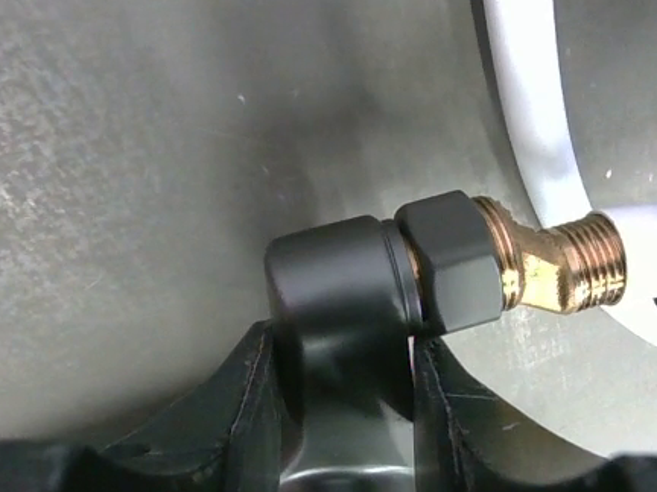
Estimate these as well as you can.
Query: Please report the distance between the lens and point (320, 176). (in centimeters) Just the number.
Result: 15.1
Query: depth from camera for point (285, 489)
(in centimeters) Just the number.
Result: 13.4
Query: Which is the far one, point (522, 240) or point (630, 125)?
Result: point (630, 125)
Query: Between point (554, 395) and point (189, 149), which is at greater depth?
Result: point (554, 395)
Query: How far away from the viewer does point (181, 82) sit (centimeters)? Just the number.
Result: 13.0
